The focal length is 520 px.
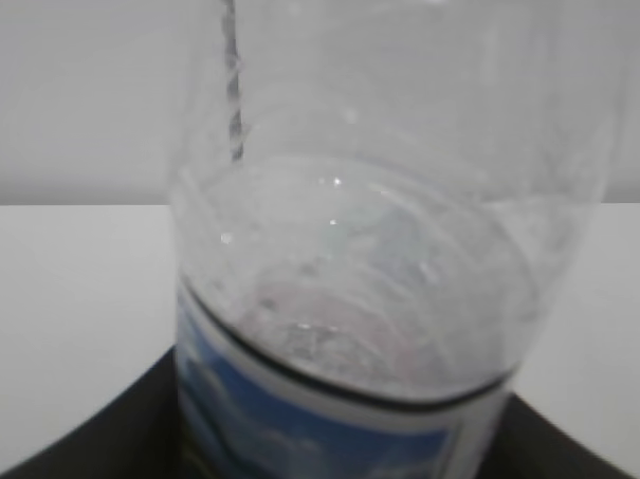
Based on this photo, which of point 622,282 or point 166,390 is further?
point 622,282

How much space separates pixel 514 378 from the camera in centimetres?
24.9

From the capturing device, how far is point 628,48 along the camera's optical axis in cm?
34.2

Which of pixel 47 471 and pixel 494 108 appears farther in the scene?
pixel 494 108

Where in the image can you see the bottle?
(366, 253)

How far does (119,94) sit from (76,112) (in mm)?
32

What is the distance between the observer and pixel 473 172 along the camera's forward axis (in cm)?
40.1

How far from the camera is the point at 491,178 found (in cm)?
40.5

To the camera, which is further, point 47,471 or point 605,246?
point 605,246

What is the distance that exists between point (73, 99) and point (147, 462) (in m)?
0.310

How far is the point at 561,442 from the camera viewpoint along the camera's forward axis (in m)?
0.081

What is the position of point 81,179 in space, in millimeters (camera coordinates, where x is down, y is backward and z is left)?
(-43, -368, 169)

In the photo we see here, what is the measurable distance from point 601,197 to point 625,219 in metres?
0.046

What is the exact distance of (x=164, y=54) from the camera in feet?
1.038

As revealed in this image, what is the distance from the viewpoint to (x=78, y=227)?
0.334 metres

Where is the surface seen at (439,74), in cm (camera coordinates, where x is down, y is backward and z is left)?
(-11.2, -35.3, -8.1)

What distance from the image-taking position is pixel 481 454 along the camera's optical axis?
0.090m

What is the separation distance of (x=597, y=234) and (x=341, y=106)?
0.191 metres
